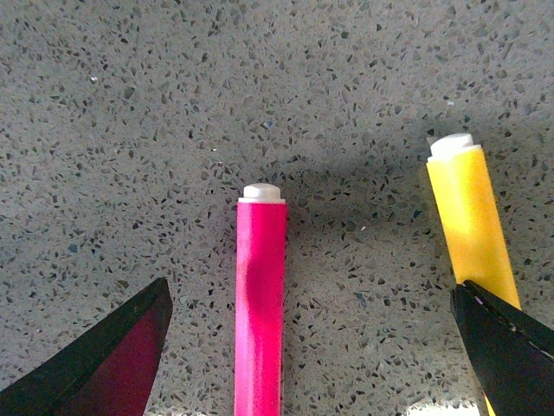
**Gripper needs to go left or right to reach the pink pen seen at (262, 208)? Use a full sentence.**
Compared with the jaws, the pink pen seen at (262, 208) is off to the left.

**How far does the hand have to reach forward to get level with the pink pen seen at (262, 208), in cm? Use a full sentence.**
Ignoring sideways offset, the pink pen seen at (262, 208) is ahead of the fingertips along the approach axis by 1.4 centimeters.

